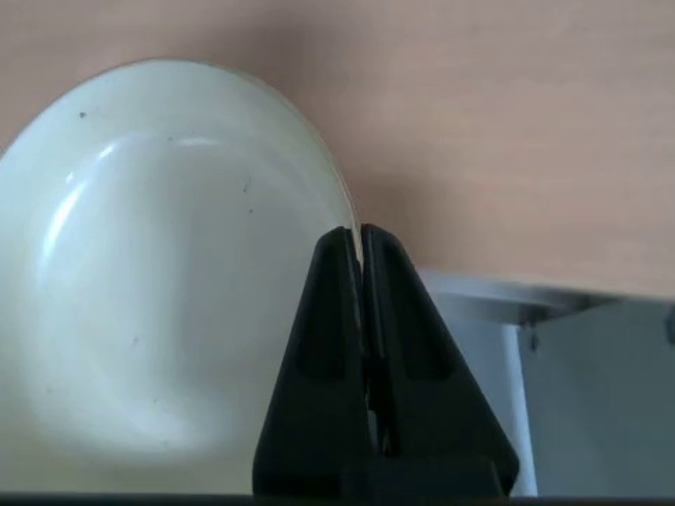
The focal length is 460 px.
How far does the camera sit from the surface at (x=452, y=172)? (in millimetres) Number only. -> 225
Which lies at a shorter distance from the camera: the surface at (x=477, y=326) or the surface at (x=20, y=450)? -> surface at (x=20, y=450)
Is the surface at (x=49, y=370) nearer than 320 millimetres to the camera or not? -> Yes
